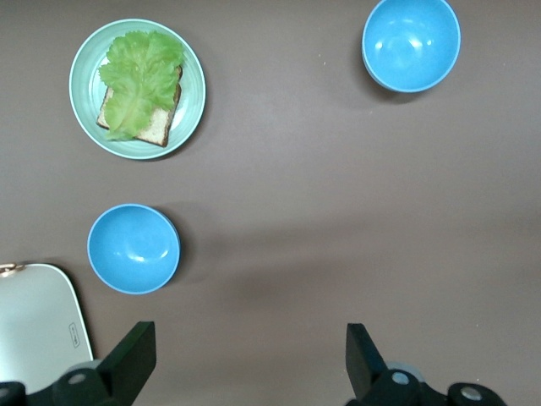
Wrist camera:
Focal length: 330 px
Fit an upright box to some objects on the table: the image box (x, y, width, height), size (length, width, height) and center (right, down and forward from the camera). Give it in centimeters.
- light green plate: [69, 19, 136, 141], [19.6, 19.5, 2.4], [-19.5, -16.5, 48.9] cm
- blue bowl: [87, 204, 94, 90], [13.2, 12.2, 4.9], [-20.3, 6.7, 50.1] cm

